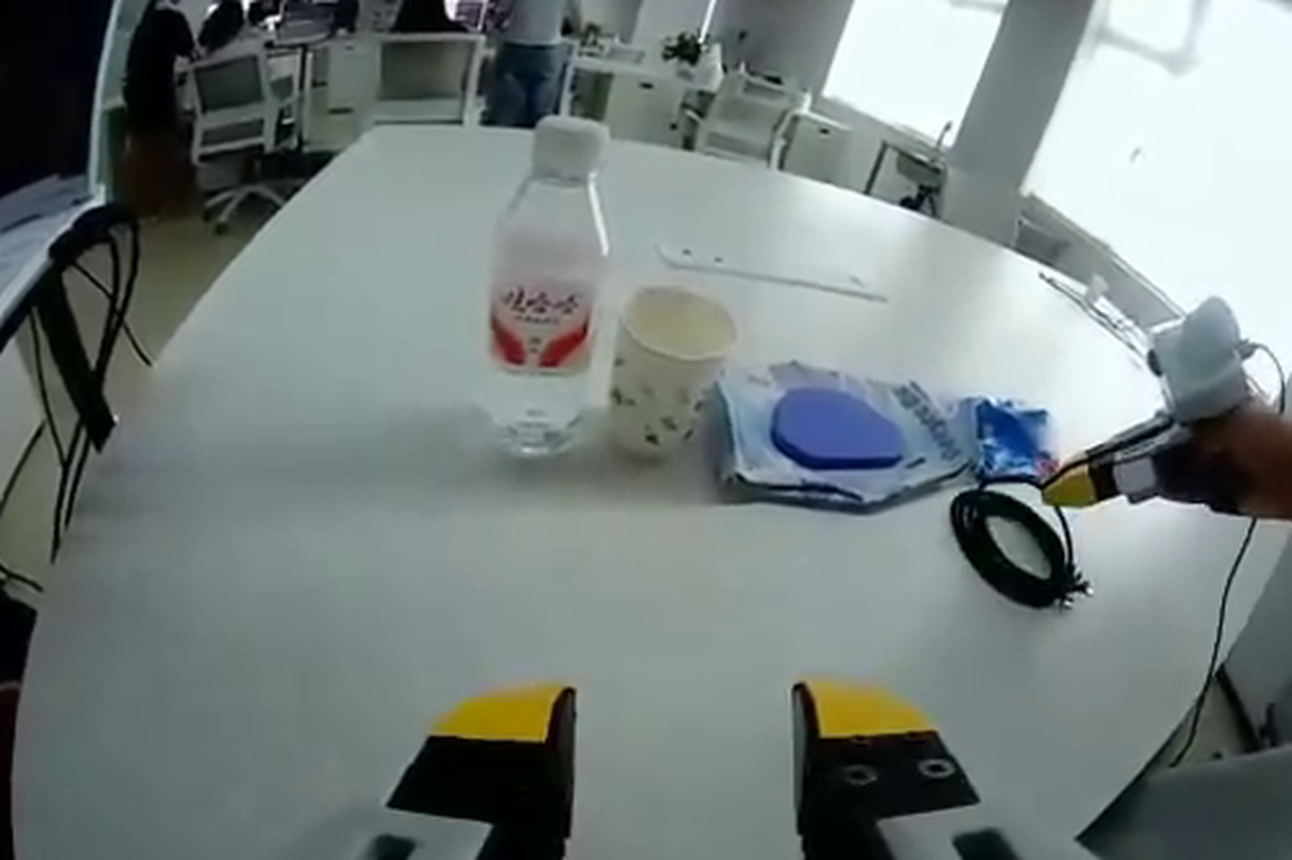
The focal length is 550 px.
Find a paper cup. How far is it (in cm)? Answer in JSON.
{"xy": [670, 365], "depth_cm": 26.2}
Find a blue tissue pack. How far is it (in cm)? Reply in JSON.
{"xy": [1011, 435], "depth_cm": 41.5}
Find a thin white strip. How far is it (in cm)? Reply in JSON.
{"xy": [773, 267], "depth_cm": 59.6}
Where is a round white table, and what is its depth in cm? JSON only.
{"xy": [308, 559], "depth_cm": 20.7}
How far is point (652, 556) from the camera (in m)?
0.265
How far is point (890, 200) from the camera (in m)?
3.062
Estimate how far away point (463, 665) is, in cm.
19.8
